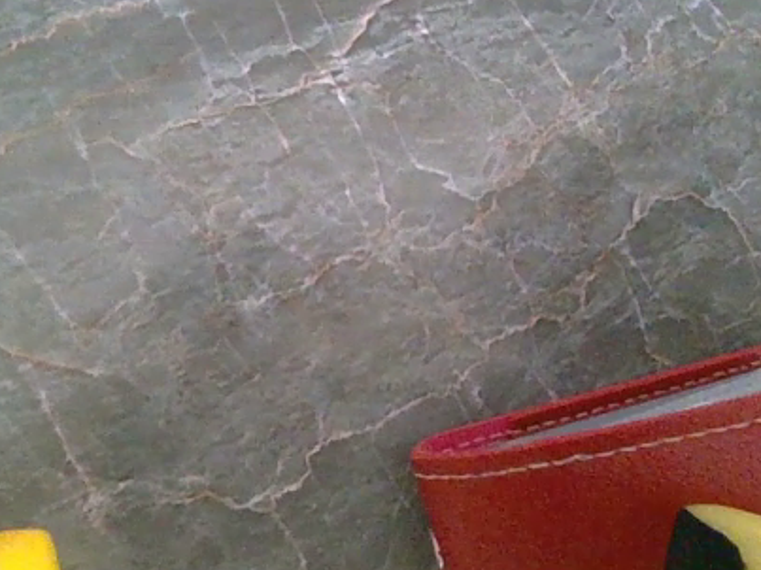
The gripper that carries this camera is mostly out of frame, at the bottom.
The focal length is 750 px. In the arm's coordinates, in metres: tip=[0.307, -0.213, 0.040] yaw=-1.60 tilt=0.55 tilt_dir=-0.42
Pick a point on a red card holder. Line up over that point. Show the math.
Red card holder: at (552, 529)
Spot straight below the gripper: (323, 493)
Offset right in the picture ≈ 0.028 m
Offset up in the picture ≈ -0.001 m
Picture right, in the arm's axes = (cos(yaw), sin(yaw)) = (cos(-1.60), sin(-1.60)) = (-0.029, -1.000)
Picture up, in the arm's axes = (-sin(yaw), cos(yaw)) = (1.000, -0.029)
Move = offset right × picture right + offset up × picture up = 0.028 × (-0.029, -1.000) + (-0.001) × (1.000, -0.029) = (-0.002, -0.028) m
Target = tip + move = (0.307, -0.213) + (-0.002, -0.028) = (0.305, -0.241) m
Length of the move = √((-0.002)² + (-0.028)²) = 0.028 m
Lined up before the move (within 0.02 m)? 0.028 ≥ 0.02, so no
